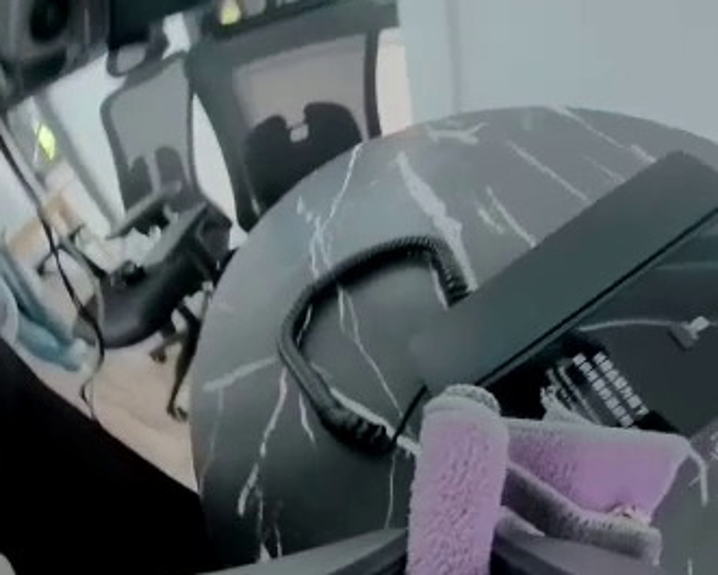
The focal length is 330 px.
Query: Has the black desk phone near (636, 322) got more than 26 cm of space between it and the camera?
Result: no
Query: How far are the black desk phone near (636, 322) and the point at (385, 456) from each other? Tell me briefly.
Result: Close to 14.2 cm.
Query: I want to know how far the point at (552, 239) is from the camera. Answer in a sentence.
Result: I'd estimate 15.2 cm.
